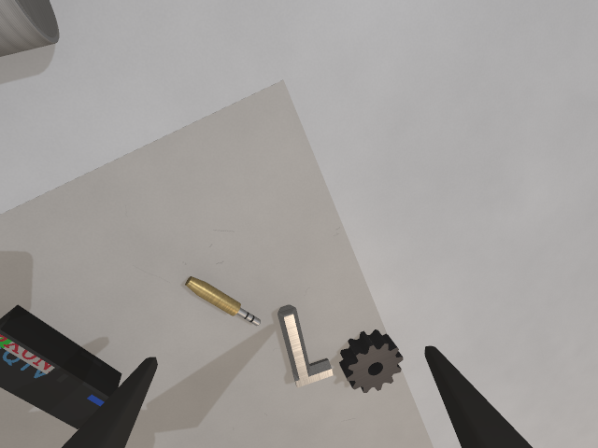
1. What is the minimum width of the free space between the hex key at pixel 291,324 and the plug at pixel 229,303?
Approx. 0.8 cm.
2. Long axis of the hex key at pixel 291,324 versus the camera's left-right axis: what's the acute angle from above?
Approx. 79 deg.
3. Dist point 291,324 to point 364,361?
Approx. 4.7 cm.
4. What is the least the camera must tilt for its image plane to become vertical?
Approx. 65 deg.
